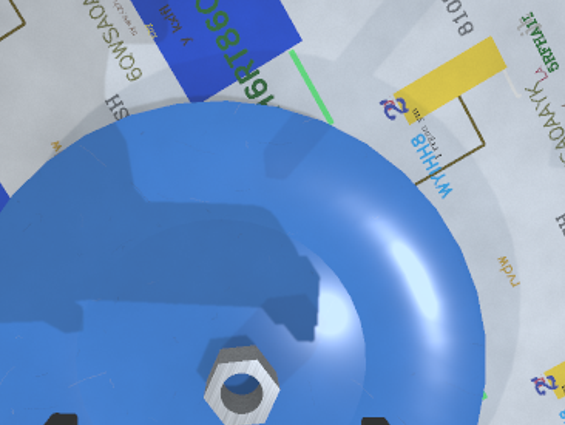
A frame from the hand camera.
From the lens, point (513,118) is about 20 cm away.
The depth of the nut at (241,404) is 18 cm.
The camera sees point (246,263) at a depth of 18 cm.
Of point (337,17) and point (20,269), the camera is farther from point (337,17).
The estimated depth of the plate at (193,280) from the camera is 18 cm.
Measured in 3D, the distance from the plate at (193,280) to the nut at (241,404) is 7 cm.
